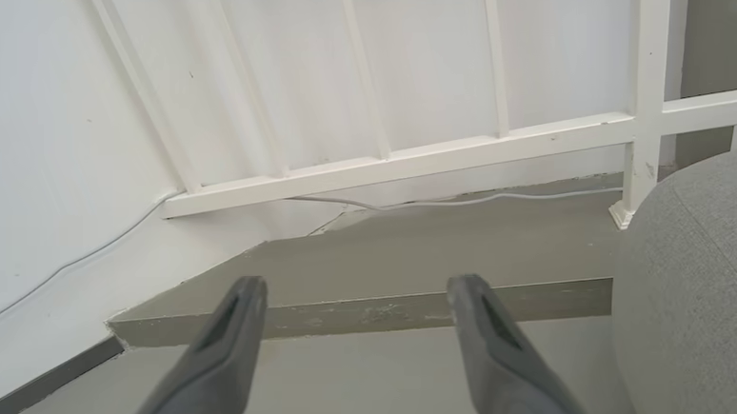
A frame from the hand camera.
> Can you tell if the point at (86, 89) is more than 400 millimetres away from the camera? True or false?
True.
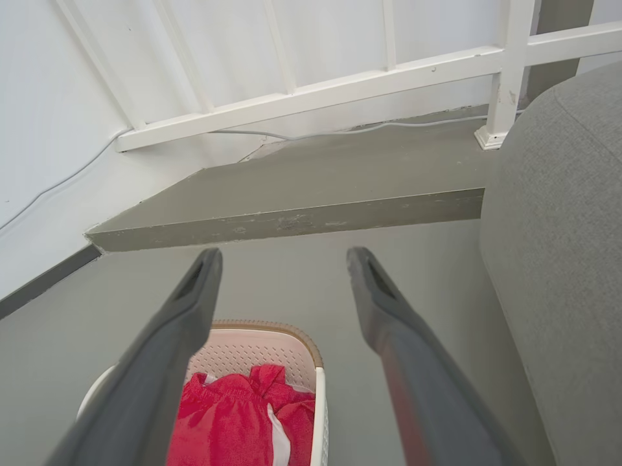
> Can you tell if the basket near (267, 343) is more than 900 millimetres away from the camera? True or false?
False.
